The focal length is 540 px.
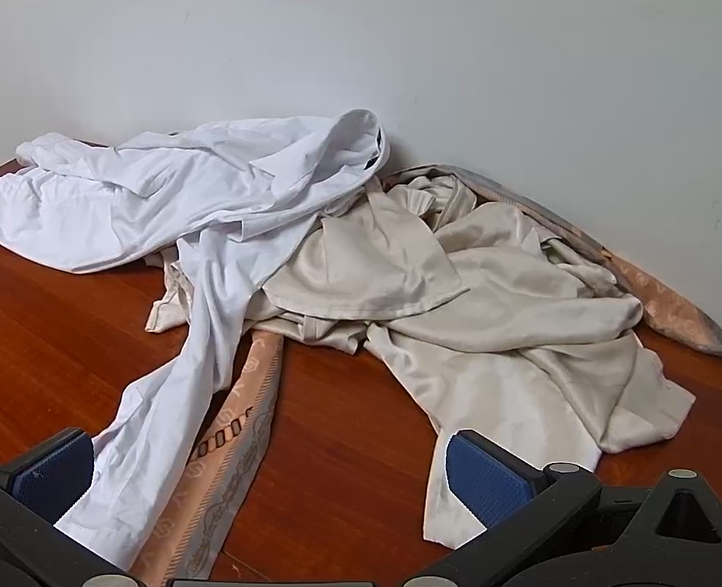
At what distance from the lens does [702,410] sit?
1.551 ft

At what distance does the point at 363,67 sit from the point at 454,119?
0.417 feet

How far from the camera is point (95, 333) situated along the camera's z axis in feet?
1.73

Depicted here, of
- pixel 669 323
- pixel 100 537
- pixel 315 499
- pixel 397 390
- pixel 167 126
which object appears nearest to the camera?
pixel 100 537

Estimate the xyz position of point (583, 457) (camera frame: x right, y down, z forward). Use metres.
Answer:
(0.185, 0.131, 0.407)

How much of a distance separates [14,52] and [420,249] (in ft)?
3.23

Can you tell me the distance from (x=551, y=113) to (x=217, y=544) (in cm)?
52.2

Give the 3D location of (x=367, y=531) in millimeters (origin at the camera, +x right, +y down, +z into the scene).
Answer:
(9, 172, 372)

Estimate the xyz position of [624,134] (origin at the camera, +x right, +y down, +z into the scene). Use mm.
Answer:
(285, -167, 519)

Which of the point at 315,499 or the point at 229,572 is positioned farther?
the point at 315,499

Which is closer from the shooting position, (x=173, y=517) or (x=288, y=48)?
(x=173, y=517)

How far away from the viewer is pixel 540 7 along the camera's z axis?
0.49 metres

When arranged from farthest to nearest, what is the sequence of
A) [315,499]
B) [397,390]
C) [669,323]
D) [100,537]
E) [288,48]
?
[288,48] > [669,323] > [397,390] > [315,499] > [100,537]

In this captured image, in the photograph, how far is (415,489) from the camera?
0.40m

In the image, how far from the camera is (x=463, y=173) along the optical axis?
62.4 centimetres

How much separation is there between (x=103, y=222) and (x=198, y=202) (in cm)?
14.6

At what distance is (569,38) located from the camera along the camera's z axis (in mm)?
492

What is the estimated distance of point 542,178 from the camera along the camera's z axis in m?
0.59

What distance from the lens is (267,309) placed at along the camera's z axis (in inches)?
20.33

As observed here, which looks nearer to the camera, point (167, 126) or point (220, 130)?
point (220, 130)

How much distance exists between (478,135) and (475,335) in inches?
9.78

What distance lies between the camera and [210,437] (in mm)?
417

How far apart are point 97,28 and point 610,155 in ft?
2.65
